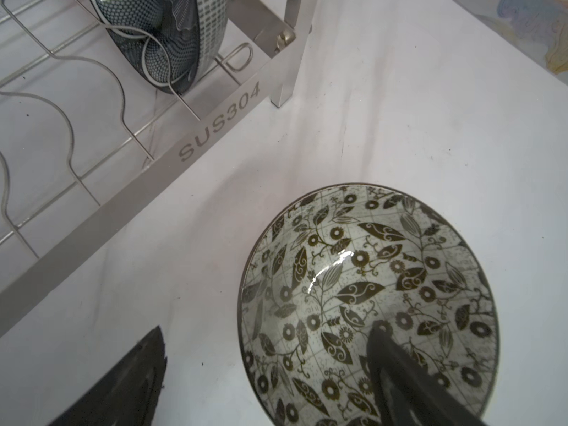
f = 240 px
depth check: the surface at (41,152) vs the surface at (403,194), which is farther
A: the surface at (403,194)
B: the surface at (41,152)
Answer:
B
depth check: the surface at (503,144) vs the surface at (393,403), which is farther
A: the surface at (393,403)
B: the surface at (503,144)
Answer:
B
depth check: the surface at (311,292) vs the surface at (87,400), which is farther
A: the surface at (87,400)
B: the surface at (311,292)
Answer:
B
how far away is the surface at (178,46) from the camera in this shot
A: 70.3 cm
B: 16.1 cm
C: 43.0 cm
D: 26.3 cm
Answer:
B
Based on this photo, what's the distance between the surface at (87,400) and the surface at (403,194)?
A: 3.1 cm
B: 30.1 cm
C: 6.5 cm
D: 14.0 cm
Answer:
D
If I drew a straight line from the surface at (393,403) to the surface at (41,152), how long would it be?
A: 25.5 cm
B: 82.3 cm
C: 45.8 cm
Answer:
A
